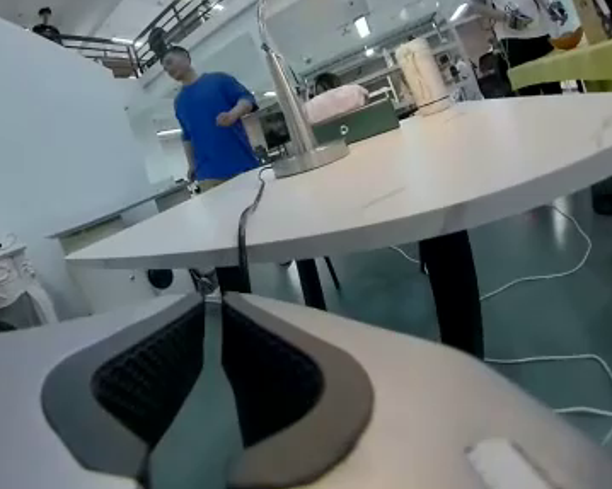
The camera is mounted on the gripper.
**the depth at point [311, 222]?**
Approx. 18.5 cm

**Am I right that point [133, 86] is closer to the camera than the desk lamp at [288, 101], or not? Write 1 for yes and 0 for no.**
0

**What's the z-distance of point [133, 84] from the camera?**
Approx. 320.0 cm

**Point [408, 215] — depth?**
Approx. 14.3 cm

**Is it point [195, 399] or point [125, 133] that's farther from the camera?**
Point [125, 133]

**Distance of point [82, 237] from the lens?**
Approx. 100.7 cm

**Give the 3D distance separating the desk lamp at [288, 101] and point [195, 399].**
Approx. 107.1 cm

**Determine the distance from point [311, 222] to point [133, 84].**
Approx. 499.8 cm

